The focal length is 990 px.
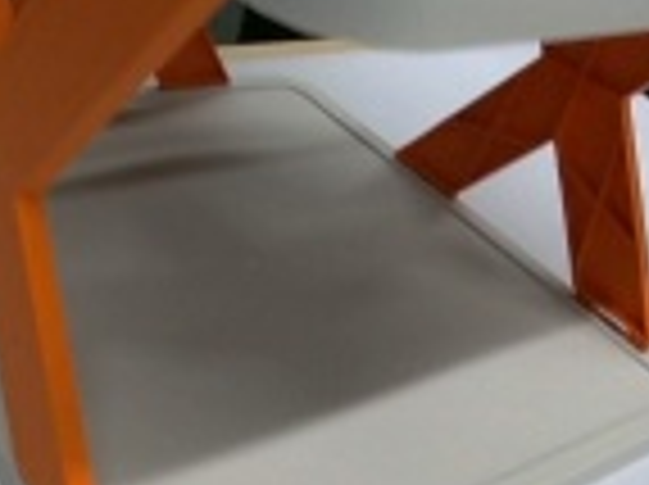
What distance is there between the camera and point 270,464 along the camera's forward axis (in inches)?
11.09

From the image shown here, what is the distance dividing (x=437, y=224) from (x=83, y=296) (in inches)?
6.50

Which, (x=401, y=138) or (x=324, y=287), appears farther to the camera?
(x=401, y=138)

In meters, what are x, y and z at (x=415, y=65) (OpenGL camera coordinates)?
(0.052, 0.105, -0.597)

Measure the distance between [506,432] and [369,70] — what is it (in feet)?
0.99

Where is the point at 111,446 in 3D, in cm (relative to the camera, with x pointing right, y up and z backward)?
(-6.0, -5.7, -26.9)

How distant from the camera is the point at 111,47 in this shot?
0.602ft

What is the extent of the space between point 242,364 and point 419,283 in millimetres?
94

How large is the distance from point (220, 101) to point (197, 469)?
234mm

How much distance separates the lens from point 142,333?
1.029ft

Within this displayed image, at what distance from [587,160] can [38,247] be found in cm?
23.4

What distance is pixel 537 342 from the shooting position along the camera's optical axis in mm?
369

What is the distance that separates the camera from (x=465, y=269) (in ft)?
1.30

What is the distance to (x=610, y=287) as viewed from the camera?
38.8cm

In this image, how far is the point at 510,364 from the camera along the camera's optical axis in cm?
35.4

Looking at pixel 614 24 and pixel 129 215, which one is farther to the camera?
pixel 129 215

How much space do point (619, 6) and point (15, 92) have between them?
0.12 meters

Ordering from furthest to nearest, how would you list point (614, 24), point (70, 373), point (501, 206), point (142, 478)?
point (501, 206), point (142, 478), point (70, 373), point (614, 24)

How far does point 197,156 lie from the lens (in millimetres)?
417

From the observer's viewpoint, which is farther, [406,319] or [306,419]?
[406,319]

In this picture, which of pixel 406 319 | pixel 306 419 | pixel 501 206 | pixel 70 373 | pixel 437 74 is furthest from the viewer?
pixel 437 74

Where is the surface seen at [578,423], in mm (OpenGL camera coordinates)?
(85, -61, -336)

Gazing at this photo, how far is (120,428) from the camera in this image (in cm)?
27.6
